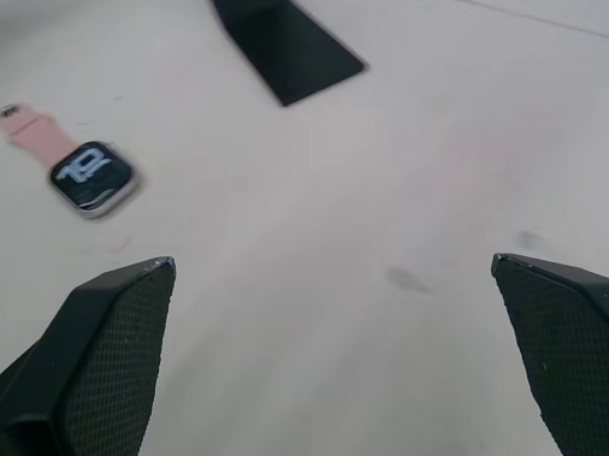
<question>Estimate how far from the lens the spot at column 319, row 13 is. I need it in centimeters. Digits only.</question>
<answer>29.9</answer>
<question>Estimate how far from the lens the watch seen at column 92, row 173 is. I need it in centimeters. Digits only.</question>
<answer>22.3</answer>
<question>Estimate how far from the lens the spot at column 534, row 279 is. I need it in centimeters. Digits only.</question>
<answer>8.9</answer>
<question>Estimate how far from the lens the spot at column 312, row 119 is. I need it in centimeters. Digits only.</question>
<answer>24.4</answer>
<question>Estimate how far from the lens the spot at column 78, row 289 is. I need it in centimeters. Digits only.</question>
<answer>7.4</answer>
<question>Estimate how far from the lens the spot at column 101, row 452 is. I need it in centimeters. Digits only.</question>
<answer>6.4</answer>
